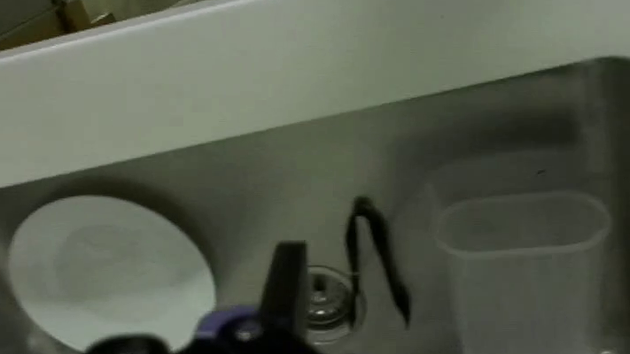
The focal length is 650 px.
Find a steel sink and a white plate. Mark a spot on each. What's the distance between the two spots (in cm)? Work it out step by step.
Steel sink: at (291, 168), depth ~ 68.2 cm
White plate: at (110, 271), depth ~ 74.2 cm
Gap across the image ~ 24.2 cm
Depth gap = 74.2 - 68.2 = 6.0 cm
Total distance = sqrt(gap across the image**2 + depth gap**2) = sqrt(24.2**2 + 6.0**2) = 24.9 cm
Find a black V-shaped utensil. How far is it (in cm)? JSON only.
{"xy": [365, 211], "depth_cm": 70.4}
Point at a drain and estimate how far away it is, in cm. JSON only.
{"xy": [322, 302], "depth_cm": 76.8}
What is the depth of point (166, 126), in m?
0.52
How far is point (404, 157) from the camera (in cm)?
67.2
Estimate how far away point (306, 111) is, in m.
0.51
